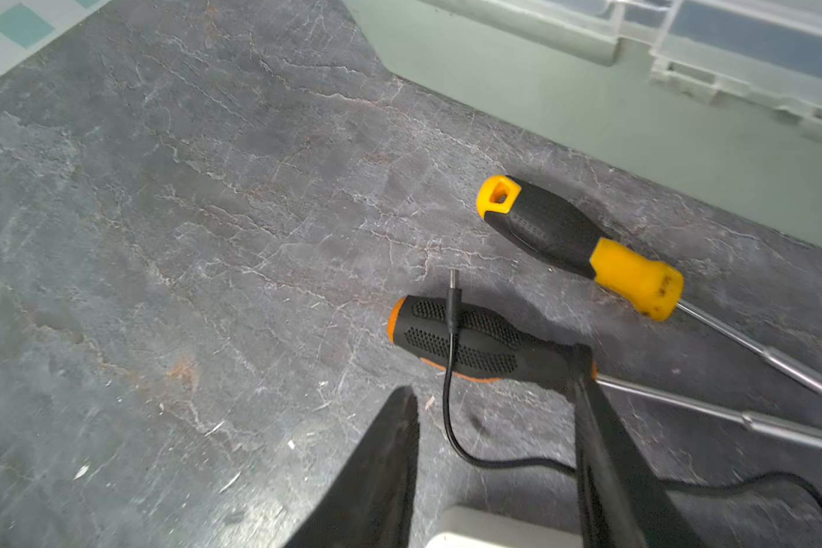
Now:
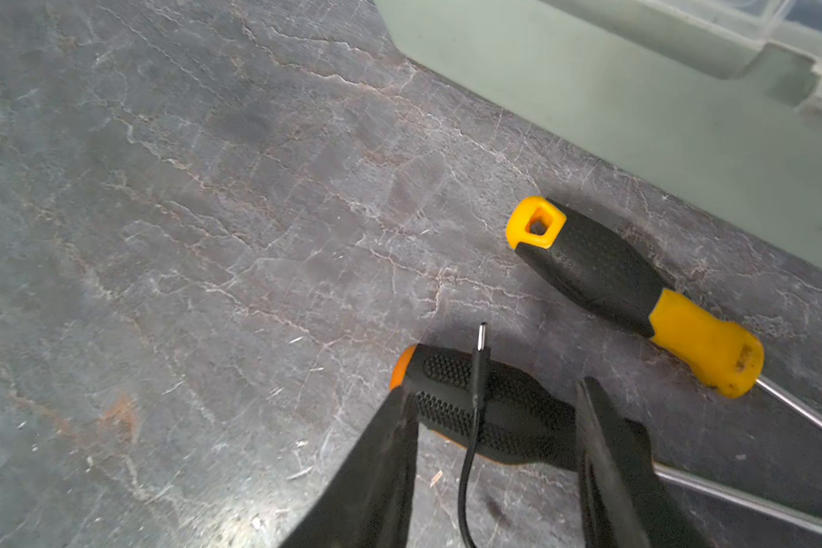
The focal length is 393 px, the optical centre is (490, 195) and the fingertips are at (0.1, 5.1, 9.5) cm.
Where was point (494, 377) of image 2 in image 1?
[466, 310]
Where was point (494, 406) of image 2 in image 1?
[466, 333]
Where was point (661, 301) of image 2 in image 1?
[598, 247]
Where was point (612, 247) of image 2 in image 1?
[557, 208]
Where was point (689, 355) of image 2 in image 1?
[624, 288]
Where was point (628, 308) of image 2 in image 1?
[572, 254]
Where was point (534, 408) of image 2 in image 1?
[500, 335]
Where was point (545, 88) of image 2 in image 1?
[500, 89]
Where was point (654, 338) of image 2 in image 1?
[597, 279]
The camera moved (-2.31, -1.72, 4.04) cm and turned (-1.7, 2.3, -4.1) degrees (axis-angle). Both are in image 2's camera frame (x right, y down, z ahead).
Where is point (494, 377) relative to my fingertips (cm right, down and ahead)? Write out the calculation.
Same point in image 1: (466, 310)
Lens distortion: small
With the camera's turn undone = (466, 310) rotated by (1.7, -2.3, 4.1) degrees = (443, 295)
Shift in y = 295 - 377 = -82 px
Pixels from centre = 295 - 195 = 100 px
Depth = (focal length * move down - pixels from centre * move ahead) / shift = (393 * (-1.72) - 100 * 4.04) / (-82) = (-675.96 - 404) / (-82) = -1079.96 / (-82) = 13.2 cm
Right of the camera ~ 0.1 cm
Down from the camera ~ 5.7 cm
Offset = (right, down, depth) - fingertips = (0.1, 5.7, 13.2) - (0.1, 5.1, 9.5) = (0.0, 0.6, 3.7) cm
Is that point where the fingertips would close? no
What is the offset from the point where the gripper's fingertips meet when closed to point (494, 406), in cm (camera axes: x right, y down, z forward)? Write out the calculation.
Same point in image 1: (466, 333)
Lens distortion: small
With the camera's turn undone = (466, 333) rotated by (1.7, -2.3, 4.1) degrees = (441, 318)
Shift in y = 318 - 406 = -88 px
Pixels from centre = 318 - 195 = 123 px
Depth = (focal length * move down - pixels from centre * move ahead) / shift = (393 * (-1.72) - 123 * 4.04) / (-88) = (-675.96 - 496.92) / (-88) = -1172.88 / (-88) = 13.3 cm
Right of the camera ~ 0.1 cm
Down from the camera ~ 6.7 cm
Offset = (right, down, depth) - fingertips = (0.1, 6.7, 13.3) - (0.1, 5.1, 9.5) = (0.0, 1.6, 3.8) cm
Is that point where the fingertips would close? no
